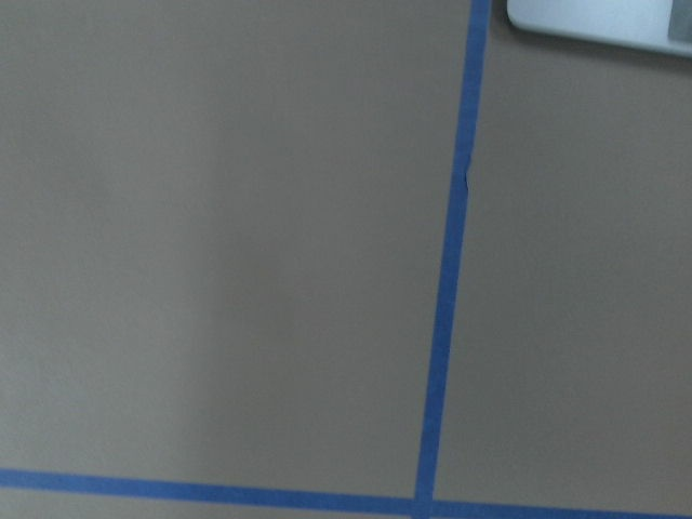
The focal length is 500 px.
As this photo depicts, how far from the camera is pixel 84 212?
25.4cm

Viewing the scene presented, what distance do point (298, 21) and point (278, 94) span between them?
3.8 cm

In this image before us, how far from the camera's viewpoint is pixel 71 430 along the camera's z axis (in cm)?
26.0

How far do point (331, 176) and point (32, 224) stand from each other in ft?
0.50

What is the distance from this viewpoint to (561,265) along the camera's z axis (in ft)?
0.88

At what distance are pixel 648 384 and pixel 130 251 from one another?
0.933 ft

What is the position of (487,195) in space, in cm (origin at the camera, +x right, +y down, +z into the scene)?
(7.4, -3.5, 26.3)

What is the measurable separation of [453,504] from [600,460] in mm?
84

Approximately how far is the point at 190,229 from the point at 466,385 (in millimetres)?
166

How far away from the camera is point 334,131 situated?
25.7cm

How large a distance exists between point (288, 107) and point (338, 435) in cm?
17.3

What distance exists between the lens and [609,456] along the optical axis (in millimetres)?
274

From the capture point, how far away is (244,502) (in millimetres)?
266

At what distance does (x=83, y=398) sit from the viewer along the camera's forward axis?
0.850ft

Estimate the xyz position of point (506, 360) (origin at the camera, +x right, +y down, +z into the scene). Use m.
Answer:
(0.086, 0.053, 0.268)

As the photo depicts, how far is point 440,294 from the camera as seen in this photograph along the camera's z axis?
0.868ft

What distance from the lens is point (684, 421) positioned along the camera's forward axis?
10.82 inches

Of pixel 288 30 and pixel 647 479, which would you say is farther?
pixel 647 479

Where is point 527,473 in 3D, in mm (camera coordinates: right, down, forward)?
(98, 115, 272)
